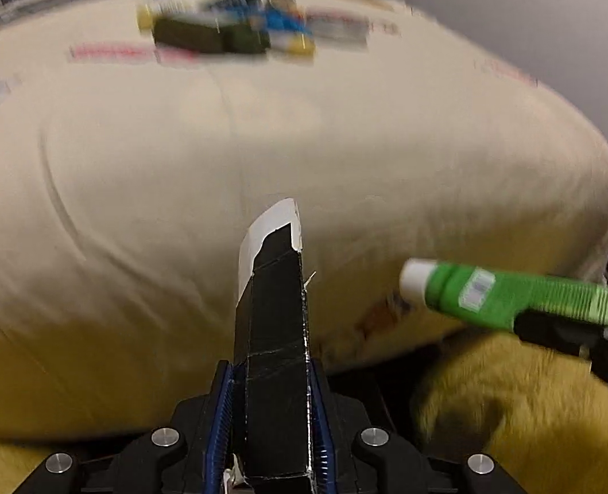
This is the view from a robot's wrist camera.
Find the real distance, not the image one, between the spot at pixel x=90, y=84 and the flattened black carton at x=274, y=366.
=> 21.5 cm.
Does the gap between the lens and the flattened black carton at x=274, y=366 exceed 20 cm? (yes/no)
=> No.
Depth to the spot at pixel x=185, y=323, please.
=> 17.2 cm.
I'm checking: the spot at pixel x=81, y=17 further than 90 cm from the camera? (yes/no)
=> No.
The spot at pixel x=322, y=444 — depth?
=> 7.5 cm.
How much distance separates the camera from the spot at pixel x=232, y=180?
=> 16.2 cm.
